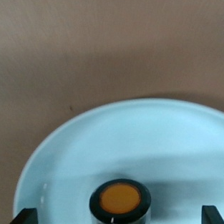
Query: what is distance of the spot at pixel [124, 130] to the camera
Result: 0.177 m from the camera.
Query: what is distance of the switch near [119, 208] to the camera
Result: 0.147 m from the camera.
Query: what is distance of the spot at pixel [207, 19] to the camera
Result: 0.155 m from the camera.
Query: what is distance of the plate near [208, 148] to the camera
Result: 0.169 m from the camera.
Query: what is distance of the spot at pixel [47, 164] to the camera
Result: 0.193 m from the camera.
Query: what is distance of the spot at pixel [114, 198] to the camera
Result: 0.153 m from the camera.
